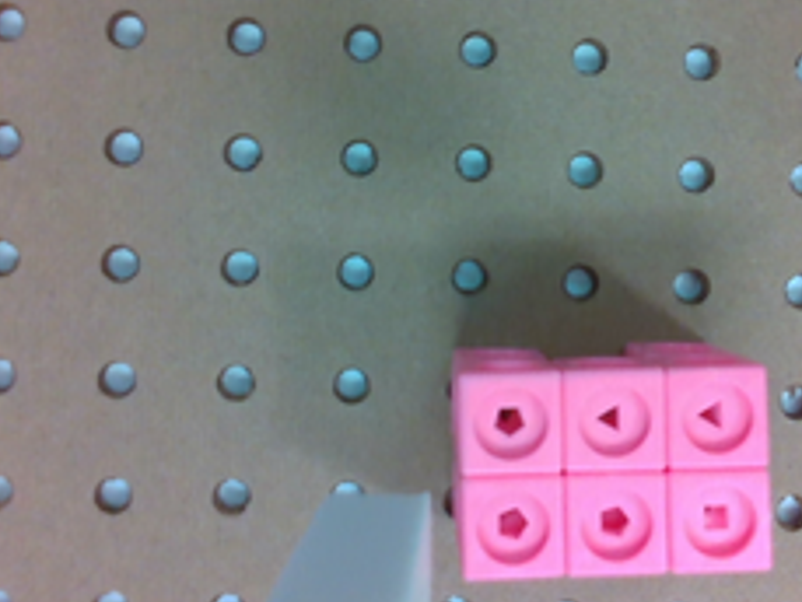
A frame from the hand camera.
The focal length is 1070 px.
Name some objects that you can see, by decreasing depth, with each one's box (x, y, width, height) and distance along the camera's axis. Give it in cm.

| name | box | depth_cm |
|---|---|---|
| pink toy block | [452, 350, 112, 126] | 21.2 |
| pink toy block | [669, 469, 105, 105] | 21.0 |
| pink toy block | [564, 472, 105, 106] | 21.0 |
| pink toy block | [455, 476, 109, 105] | 20.9 |
| pink toy block | [665, 364, 105, 108] | 20.7 |
| pink toy block | [557, 357, 112, 115] | 20.5 |

